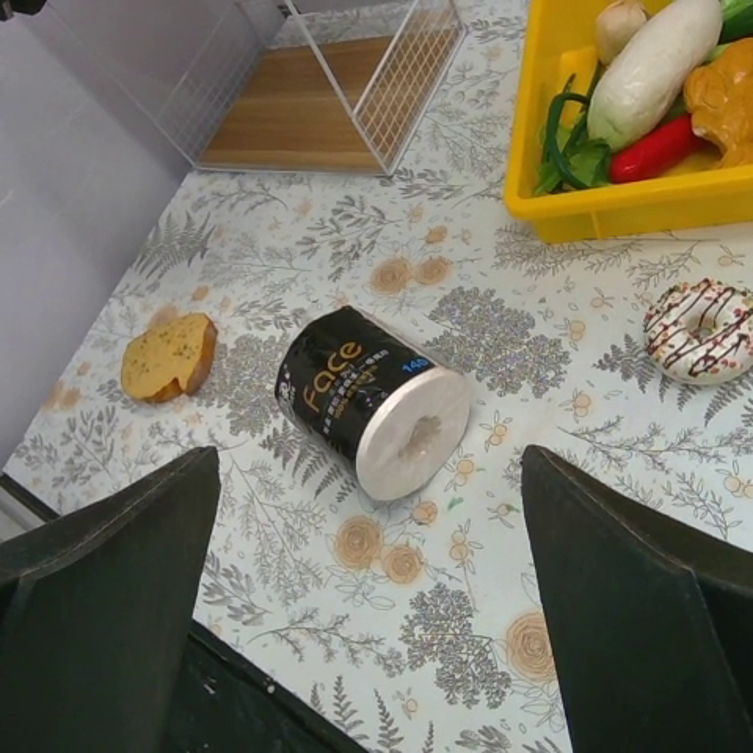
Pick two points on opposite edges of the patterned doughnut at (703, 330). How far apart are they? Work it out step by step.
True size ≈ 6.8 cm
Edges: (703, 280), (703, 385)
Size in the image = 385 − 280 = 105 px
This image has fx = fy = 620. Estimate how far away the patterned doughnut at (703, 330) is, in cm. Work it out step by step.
Depth = focal length × true size / size in the image = 620 × 6.8 / 105 = 40.2 cm
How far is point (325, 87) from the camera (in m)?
0.709
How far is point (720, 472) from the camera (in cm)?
37.1
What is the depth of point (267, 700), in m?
0.442
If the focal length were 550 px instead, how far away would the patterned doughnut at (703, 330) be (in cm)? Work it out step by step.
Depth = focal length × true size / size in the image = 550 × 6.8 / 105 = 35.6 cm
